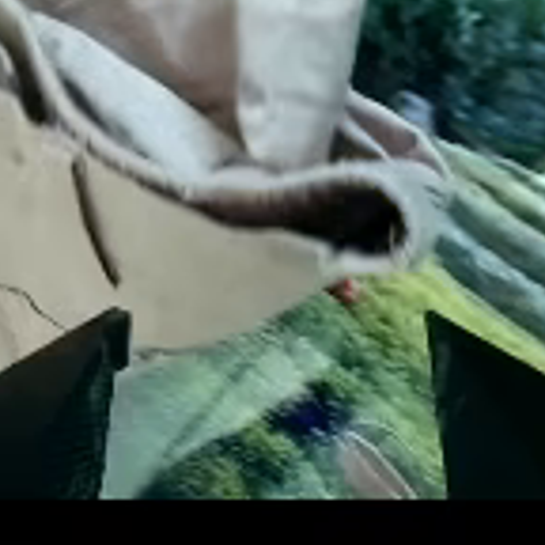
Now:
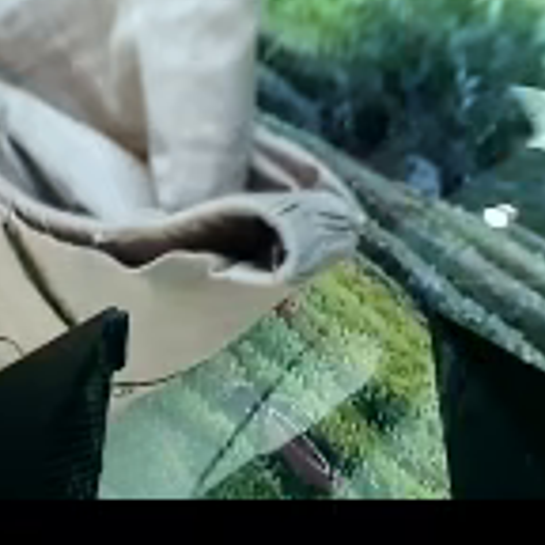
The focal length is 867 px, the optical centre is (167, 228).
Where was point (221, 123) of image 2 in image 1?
[326, 76]
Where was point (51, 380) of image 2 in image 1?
on the gripper
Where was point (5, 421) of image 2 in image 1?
on the gripper
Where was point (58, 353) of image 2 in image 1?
on the gripper
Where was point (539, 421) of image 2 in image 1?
on the gripper
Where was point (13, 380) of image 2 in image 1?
on the gripper
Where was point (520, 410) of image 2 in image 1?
on the gripper
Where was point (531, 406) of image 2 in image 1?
on the gripper
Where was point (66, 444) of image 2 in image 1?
on the gripper
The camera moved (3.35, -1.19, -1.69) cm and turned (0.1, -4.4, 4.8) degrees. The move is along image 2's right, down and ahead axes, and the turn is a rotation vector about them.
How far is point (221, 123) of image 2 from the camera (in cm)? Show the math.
Match in image 1: (326, 76)
Lens distortion: small
Corrected for the turn = (326, 76) rotated by (-0.1, 4.4, -4.8) degrees = (382, 59)
Disparity in x = 382 − 221 = 161 px
Pixels from centre = 382 − 167 = 215 px
Depth = (focal length × move right − pixels from centre × move ahead) / disparity = (867 × 3.35 − 215 × (-1.69)) / 161 = (2904.45 − (-363.35)) / 161 = 3267.8 / 161 = 20.3 cm
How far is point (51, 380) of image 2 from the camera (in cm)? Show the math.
Match in image 1: it moves with the camera, so can't triangulate
Depth by eye ≈ 13.2 cm
